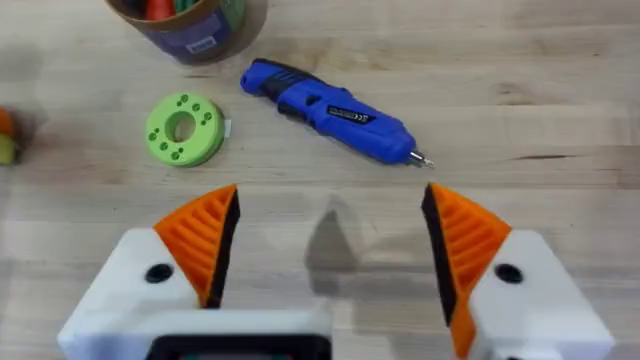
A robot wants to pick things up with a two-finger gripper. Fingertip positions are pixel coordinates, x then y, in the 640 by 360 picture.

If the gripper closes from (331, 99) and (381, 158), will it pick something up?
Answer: No

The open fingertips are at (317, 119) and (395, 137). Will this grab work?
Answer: No

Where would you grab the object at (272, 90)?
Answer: [[318, 145], [352, 87]]

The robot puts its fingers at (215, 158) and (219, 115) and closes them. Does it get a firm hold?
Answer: No

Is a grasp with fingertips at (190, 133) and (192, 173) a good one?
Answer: Yes

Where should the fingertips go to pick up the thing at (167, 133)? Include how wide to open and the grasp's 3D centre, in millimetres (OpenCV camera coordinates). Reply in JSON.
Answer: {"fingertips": [[164, 173], [186, 128]], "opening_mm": 58, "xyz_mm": [-175, -28, 430]}

